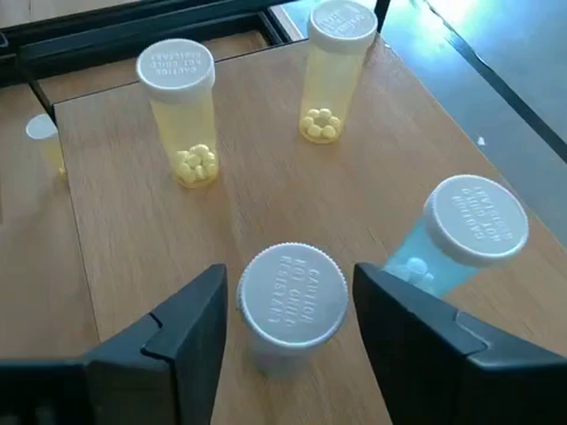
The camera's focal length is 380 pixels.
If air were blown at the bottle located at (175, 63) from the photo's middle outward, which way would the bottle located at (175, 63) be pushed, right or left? left
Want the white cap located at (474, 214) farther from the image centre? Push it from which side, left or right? left
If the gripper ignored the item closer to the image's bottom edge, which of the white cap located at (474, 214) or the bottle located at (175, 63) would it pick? the bottle
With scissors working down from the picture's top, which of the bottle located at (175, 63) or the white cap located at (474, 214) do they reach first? the bottle
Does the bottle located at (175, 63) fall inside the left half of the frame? yes
